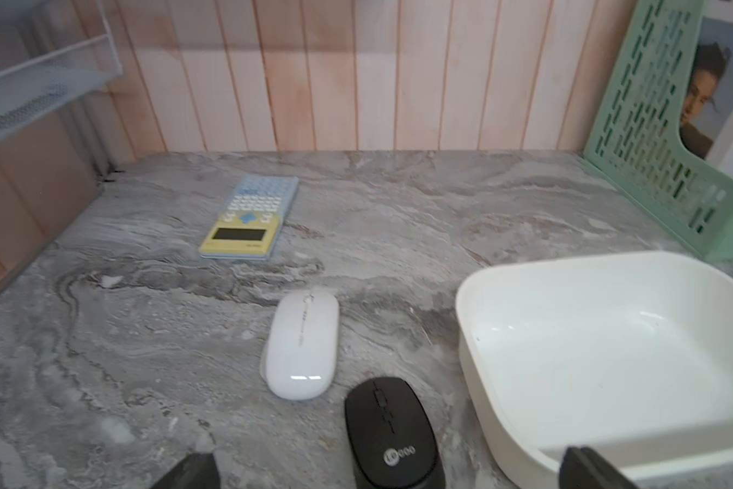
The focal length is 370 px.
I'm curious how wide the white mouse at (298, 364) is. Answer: It measures about 6 cm.
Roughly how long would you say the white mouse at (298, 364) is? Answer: That's around 9 cm.
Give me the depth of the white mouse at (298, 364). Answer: Maybe 29 cm.
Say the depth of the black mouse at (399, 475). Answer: That's 23 cm.
